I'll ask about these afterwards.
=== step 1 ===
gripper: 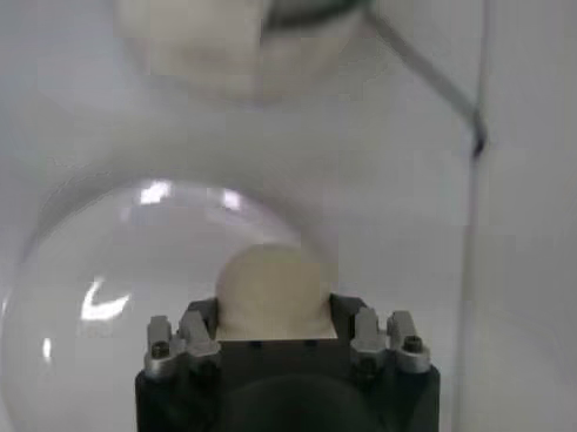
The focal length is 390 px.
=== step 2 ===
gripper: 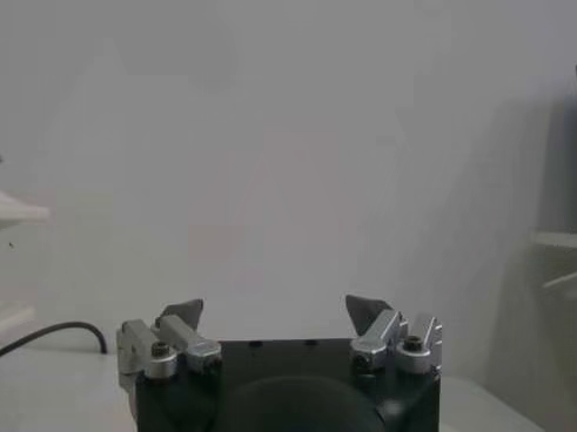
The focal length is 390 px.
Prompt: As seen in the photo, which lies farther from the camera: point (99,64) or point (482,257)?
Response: point (482,257)

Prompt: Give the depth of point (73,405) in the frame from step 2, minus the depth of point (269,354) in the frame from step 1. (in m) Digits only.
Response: 0.200

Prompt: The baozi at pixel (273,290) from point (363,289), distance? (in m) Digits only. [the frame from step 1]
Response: 0.219

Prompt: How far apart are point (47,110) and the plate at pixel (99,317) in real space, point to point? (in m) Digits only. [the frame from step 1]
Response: 0.217

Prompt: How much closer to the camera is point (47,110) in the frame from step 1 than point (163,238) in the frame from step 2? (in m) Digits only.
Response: 0.128

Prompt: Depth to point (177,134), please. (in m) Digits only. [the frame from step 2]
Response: 0.516

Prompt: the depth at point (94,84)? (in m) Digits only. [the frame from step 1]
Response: 0.393

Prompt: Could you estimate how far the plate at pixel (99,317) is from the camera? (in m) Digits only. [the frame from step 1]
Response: 0.368

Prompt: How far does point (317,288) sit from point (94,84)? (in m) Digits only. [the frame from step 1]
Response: 0.326

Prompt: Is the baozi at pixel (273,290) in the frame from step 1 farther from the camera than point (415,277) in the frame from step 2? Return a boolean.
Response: False

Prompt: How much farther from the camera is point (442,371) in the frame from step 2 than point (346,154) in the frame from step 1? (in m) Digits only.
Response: 0.149

